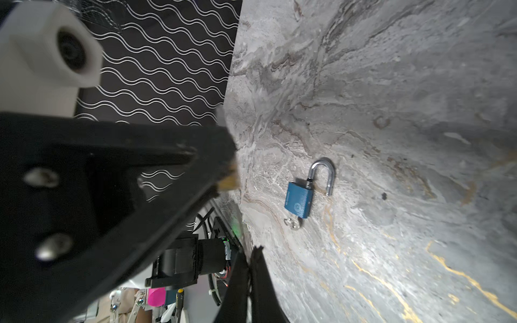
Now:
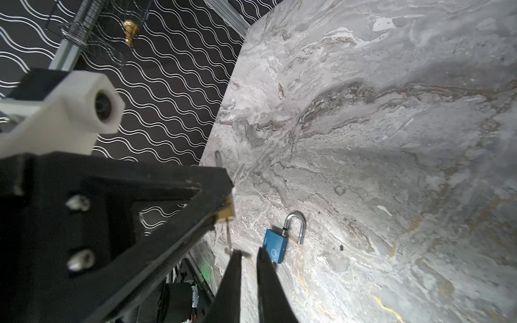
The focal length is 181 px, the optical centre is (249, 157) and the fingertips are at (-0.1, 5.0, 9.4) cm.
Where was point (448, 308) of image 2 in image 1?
out of view
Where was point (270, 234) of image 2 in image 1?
[293, 188]
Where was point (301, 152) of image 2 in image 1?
[326, 84]
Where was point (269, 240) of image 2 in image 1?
[292, 194]
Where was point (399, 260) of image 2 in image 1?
[480, 208]
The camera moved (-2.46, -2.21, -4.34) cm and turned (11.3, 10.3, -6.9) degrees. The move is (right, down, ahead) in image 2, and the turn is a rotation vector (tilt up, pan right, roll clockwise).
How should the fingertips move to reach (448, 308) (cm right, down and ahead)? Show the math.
Same point in image 1: out of view, so can't triangulate
Estimated depth ~ 14.2 cm
Right of the camera ~ 15.6 cm
Down from the camera ~ 11.1 cm
Offset = (right, down, depth) - fingertips = (15.6, 11.1, 14.2) - (-0.1, 5.0, 9.4) = (15.7, 6.1, 4.8) cm
Is that point where the fingertips would close? no
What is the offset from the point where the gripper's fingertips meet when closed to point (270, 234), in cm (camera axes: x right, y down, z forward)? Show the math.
Same point in image 1: (293, 188)
Lens distortion: small
Corrected for the turn = (293, 188) rotated by (-11.3, -10.3, 6.9) degrees = (255, 229)
Shift in x = 255 - 270 = -15 px
Pixels from centre = 255 - 249 = 6 px
Depth = (focal length * move right - pixels from centre * move ahead) / shift = (181 * (-2.46) - 6 * (-4.34)) / (-15) = (-445.26 - (-26.04)) / (-15) = -419.22 / (-15) = 27.9 cm
Right of the camera ~ 3.2 cm
Down from the camera ~ 11.3 cm
Offset = (right, down, depth) - fingertips = (3.2, 11.3, 27.9) - (-0.1, 5.0, 9.4) = (3.3, 6.3, 18.5) cm
Is that point where the fingertips would close? no
